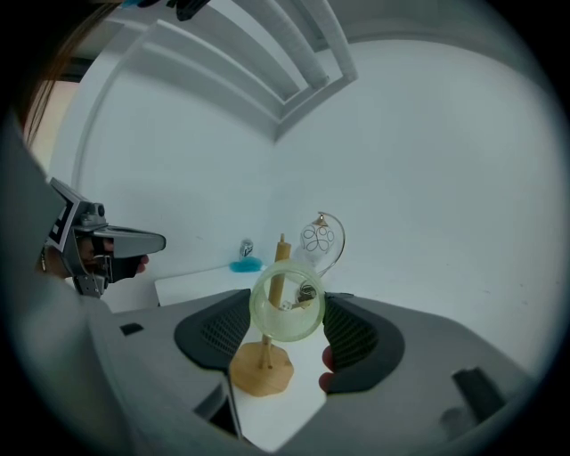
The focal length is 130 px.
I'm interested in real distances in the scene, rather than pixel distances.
The estimated distance from point <364, 243> to point <246, 213> is 64 cm.
The actual distance between point <248, 222> and point <318, 118> is close to 74 cm.
The real-world distance between point <333, 134> and point <249, 124> is approximately 46 cm.
Point <333, 134> sits 59 cm from the camera.
